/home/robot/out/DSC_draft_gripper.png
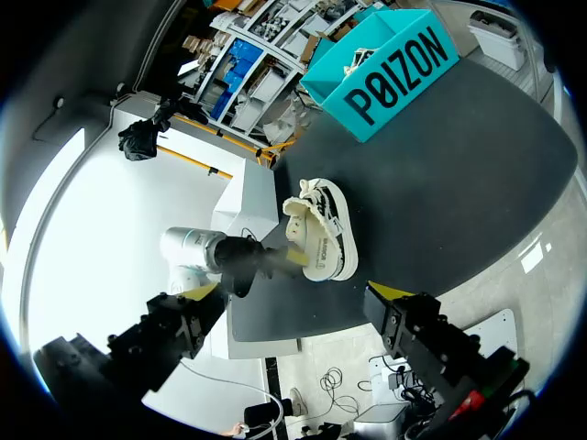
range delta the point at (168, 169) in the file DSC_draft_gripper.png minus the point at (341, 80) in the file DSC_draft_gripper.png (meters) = 1.176
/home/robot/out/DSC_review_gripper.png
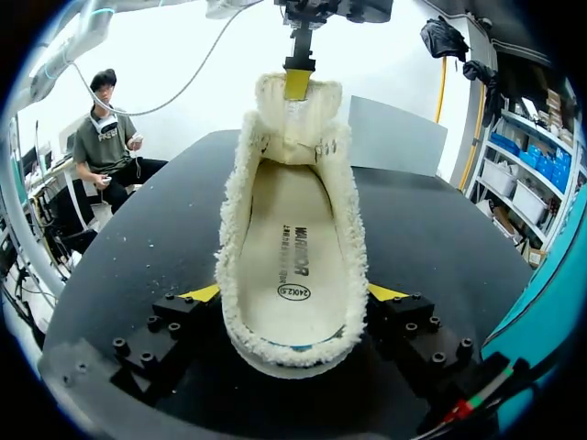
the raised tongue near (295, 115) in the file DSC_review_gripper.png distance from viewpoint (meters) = 0.145
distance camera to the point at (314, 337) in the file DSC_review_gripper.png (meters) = 0.069
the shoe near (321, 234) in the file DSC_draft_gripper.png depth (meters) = 0.361
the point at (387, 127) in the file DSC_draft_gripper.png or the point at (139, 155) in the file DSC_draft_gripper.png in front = point at (387, 127) in the file DSC_draft_gripper.png
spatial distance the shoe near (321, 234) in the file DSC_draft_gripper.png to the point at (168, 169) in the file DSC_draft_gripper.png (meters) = 2.012
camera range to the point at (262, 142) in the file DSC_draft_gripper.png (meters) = 2.632
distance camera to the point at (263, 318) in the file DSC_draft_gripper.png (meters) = 0.548
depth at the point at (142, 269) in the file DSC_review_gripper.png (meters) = 0.118
